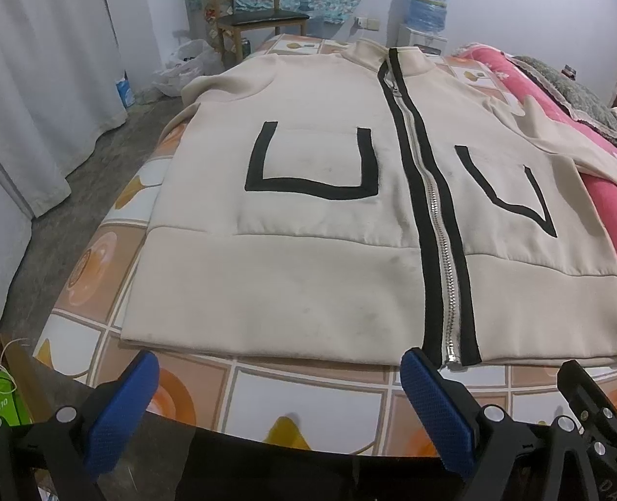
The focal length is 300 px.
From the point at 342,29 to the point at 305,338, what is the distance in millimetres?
2133

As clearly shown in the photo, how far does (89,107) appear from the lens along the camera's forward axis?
103.0cm

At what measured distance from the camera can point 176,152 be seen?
0.28m

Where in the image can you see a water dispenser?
[423,9]

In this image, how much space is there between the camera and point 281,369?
0.17 m

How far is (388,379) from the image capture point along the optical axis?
16.9cm

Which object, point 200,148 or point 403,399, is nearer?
point 403,399

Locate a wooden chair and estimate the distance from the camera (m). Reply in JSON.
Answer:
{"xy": [253, 14], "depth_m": 1.232}

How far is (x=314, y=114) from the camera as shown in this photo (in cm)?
32.3

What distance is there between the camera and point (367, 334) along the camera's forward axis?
0.18 metres

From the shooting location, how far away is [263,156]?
0.27 metres

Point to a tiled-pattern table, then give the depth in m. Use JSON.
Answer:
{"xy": [307, 394], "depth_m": 0.162}

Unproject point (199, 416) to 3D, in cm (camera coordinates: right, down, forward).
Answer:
(-6.4, 9.9, 15.1)

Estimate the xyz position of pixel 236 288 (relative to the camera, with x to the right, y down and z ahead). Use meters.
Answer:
(-0.047, 0.025, 0.192)

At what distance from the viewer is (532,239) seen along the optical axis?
9.38 inches

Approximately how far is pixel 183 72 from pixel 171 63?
154 millimetres

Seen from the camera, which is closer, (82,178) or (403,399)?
(403,399)

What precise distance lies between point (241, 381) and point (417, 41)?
2.07 meters

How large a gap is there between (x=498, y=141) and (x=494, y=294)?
258mm

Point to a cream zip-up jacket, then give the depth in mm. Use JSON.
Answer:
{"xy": [326, 232], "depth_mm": 224}

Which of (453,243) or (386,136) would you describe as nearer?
(453,243)
